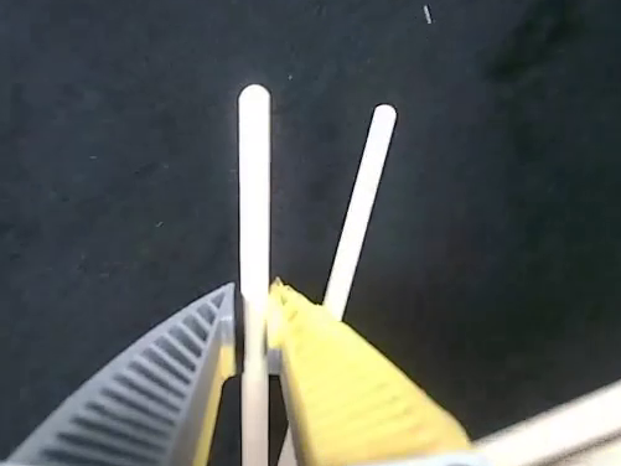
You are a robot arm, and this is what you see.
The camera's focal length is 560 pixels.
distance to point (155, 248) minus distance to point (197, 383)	0.045 m
